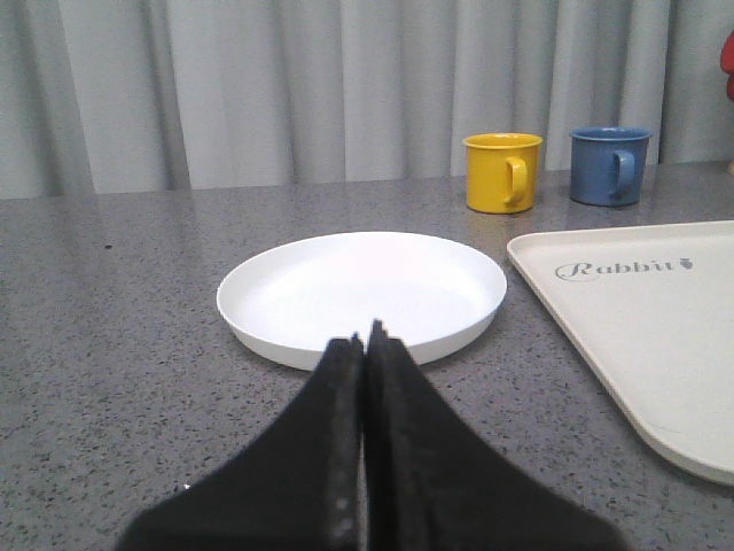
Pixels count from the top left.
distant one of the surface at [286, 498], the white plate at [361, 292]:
the white plate at [361, 292]
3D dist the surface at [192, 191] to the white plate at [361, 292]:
0.41m
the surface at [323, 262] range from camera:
0.45m
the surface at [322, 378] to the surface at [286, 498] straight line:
0.04m
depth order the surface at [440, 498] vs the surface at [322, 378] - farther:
the surface at [322, 378]
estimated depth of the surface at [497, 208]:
0.56m
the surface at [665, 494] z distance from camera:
0.21m
